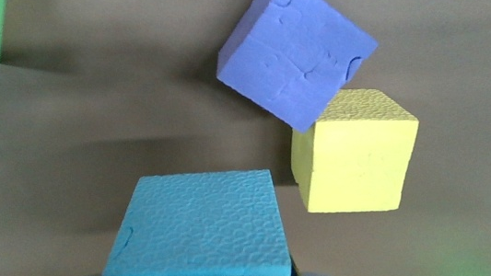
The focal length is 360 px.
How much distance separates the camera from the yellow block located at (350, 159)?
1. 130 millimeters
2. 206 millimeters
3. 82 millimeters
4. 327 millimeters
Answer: 2.
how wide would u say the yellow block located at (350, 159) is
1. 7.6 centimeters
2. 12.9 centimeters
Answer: 1.
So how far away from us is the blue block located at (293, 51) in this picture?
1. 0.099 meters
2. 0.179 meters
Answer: 2.
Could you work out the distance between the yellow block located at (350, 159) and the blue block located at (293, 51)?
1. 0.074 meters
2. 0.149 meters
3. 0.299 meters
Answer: 1.
